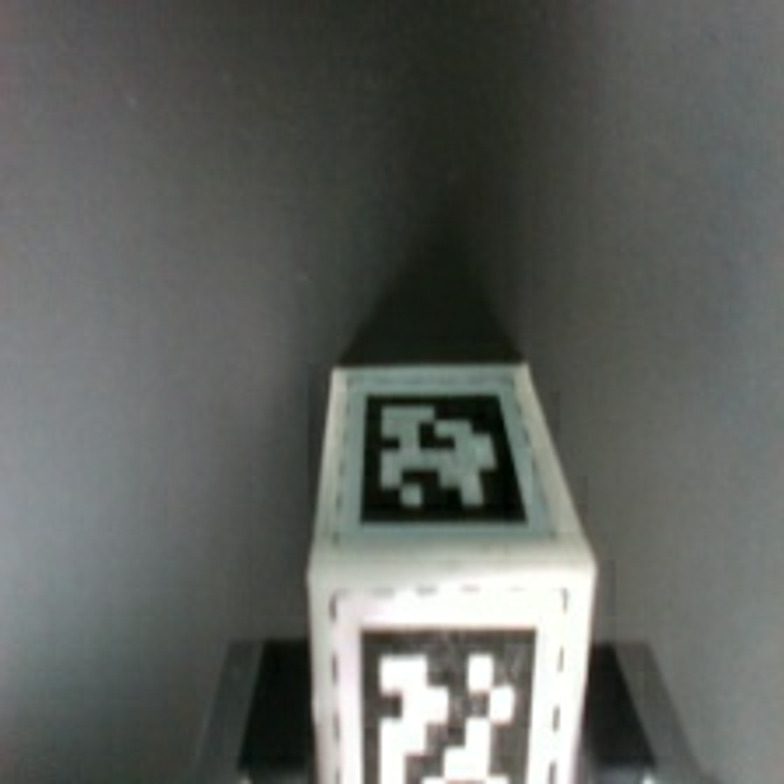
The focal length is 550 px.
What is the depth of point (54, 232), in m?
0.079
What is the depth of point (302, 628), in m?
0.097
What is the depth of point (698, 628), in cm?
9.9
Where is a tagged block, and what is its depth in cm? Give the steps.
Location: (453, 572)
Edge pixels: (309, 574), (593, 574)
Size in the image = 593 - 309 = 284 px
True size ≈ 3.0 cm
Depth = focal length · true size / size in the image = 550 · 3.0 / 284 = 5.8 cm
